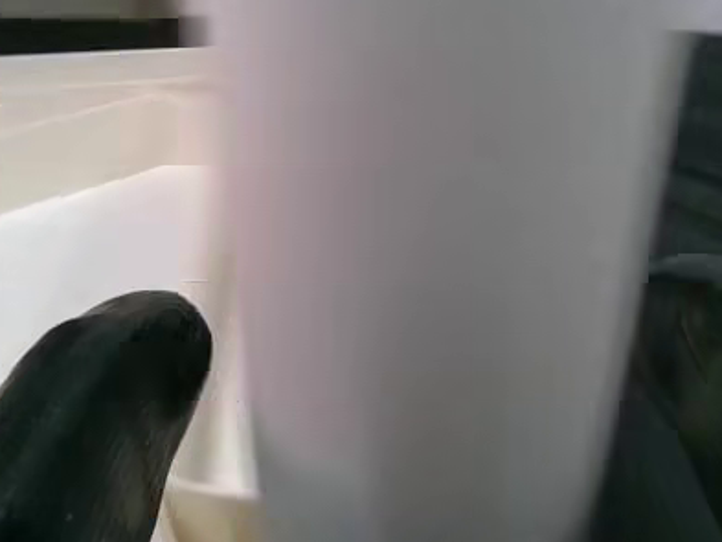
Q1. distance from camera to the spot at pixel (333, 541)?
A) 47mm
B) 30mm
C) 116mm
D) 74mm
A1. D) 74mm

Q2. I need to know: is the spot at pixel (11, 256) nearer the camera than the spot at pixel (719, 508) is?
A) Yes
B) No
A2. B) No

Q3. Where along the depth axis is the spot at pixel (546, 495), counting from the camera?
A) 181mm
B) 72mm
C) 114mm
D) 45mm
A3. B) 72mm

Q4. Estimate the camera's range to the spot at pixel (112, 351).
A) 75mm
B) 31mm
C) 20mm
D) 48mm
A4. A) 75mm

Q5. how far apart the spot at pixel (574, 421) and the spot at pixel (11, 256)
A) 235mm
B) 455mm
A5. A) 235mm

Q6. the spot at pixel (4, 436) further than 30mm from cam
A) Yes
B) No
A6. A) Yes

